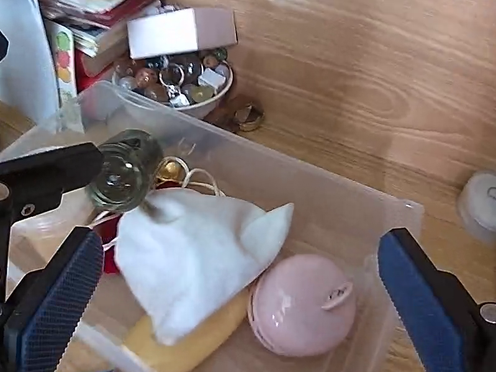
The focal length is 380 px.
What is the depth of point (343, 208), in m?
0.245
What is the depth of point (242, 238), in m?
0.208
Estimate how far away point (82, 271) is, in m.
0.089
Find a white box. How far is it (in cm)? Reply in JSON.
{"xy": [187, 29], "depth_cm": 29.8}
